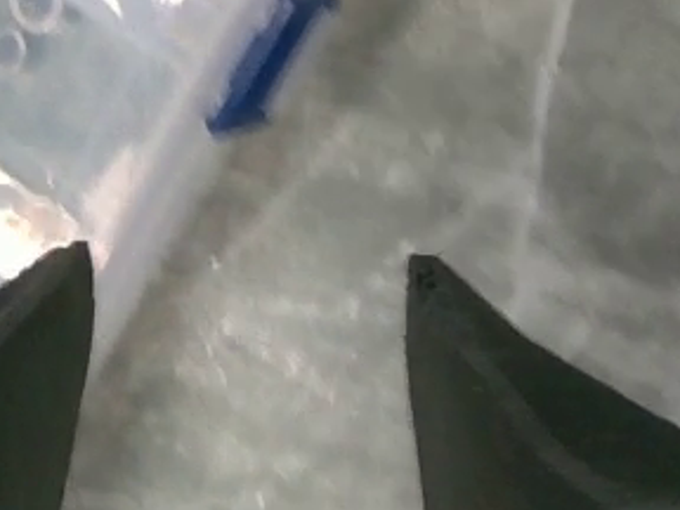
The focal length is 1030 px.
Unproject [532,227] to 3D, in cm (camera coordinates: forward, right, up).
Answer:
(19.7, 3.6, 0.6)

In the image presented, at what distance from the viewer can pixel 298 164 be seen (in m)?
0.207

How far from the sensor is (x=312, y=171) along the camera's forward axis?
0.676 ft

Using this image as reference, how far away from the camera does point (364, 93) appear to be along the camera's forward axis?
19.9 cm

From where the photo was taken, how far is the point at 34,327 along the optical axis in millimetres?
112

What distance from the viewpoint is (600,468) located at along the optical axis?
0.074 metres

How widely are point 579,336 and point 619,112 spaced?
43 millimetres

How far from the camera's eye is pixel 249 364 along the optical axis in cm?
22.1

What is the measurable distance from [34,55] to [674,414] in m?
0.149

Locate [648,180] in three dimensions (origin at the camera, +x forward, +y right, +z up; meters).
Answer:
(0.189, 0.056, 0.014)

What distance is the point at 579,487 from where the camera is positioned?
68 mm

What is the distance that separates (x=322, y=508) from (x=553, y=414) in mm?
144

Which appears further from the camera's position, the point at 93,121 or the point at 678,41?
the point at 93,121

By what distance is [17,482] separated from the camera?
0.105 metres

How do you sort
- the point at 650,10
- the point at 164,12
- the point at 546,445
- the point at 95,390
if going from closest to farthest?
the point at 546,445
the point at 650,10
the point at 164,12
the point at 95,390

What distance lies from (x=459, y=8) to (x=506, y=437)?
122 mm

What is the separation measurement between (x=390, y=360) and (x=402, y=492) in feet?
0.093

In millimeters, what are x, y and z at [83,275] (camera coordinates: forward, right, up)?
(136, -34, -3)

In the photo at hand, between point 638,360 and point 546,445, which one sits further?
point 638,360

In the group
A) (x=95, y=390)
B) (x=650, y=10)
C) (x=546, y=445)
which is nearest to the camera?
(x=546, y=445)

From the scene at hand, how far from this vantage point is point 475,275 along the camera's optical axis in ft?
0.664

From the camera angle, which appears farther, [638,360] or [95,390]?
[95,390]

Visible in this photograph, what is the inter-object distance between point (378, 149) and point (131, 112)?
5.4 cm
